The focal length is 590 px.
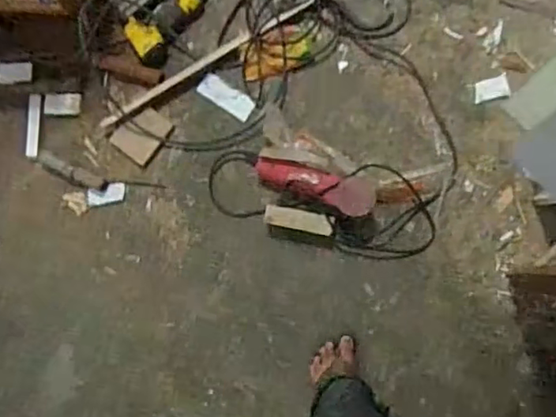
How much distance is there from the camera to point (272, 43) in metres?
1.426

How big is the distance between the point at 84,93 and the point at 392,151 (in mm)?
782

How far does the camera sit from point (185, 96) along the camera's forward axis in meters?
1.477

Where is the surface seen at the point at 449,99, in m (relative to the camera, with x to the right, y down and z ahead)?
(0.398, -0.251, 1.374)

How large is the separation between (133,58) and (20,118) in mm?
346

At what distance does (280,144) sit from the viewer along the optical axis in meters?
1.427

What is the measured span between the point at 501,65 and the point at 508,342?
621 mm

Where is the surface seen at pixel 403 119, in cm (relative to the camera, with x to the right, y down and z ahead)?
(29.6, -20.9, 139.2)

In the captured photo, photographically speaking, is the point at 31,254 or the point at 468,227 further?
the point at 31,254

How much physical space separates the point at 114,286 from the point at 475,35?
41.92 inches

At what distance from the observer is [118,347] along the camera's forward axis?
58.89 inches

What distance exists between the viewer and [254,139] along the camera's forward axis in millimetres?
1438

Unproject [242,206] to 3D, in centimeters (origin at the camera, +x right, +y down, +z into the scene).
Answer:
(-8.8, -0.5, 145.3)

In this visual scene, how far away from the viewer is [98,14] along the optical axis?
1.454m

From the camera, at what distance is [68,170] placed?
1.487m

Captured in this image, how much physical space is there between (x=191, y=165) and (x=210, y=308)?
355 mm

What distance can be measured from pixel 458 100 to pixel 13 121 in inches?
43.80

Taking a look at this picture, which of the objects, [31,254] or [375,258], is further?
[31,254]

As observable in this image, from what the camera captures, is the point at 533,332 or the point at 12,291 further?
the point at 12,291

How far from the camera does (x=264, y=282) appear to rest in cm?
142.5

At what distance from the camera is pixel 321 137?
1418 millimetres
